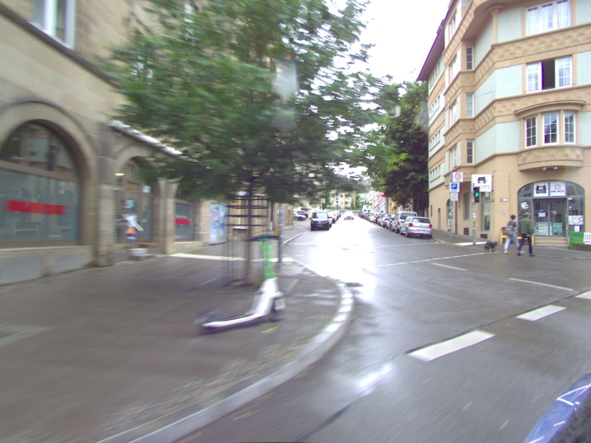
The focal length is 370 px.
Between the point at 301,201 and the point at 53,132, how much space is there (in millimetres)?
5881

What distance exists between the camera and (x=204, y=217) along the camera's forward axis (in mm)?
16342

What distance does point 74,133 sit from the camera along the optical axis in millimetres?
8224

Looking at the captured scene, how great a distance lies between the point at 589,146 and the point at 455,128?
28.2ft

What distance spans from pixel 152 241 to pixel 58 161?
4528 millimetres

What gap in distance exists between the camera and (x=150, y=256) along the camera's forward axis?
1103cm

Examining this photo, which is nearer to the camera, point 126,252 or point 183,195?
point 183,195

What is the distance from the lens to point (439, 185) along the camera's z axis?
3598 centimetres

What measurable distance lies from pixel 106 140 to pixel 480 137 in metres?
23.8

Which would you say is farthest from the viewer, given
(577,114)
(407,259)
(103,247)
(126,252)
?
(577,114)

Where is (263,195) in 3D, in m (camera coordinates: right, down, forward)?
(-0.67, -0.52, 7.51)

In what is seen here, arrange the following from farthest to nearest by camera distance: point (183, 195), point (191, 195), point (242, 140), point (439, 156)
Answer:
point (439, 156) → point (183, 195) → point (191, 195) → point (242, 140)

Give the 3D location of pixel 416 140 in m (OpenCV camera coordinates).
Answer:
(13.23, -8.62, 41.13)

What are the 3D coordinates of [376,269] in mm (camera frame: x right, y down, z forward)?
(2381, 1355, 11024)

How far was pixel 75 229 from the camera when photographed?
8.89 meters

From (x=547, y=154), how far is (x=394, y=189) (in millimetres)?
24297

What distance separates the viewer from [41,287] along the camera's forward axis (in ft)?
21.3

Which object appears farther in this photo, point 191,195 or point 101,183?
point 101,183

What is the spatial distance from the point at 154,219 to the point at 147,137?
241 inches

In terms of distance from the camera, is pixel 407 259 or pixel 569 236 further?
pixel 569 236

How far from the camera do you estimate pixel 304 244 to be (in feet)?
62.4

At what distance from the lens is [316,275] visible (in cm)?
919

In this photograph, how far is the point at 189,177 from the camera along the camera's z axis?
279 inches
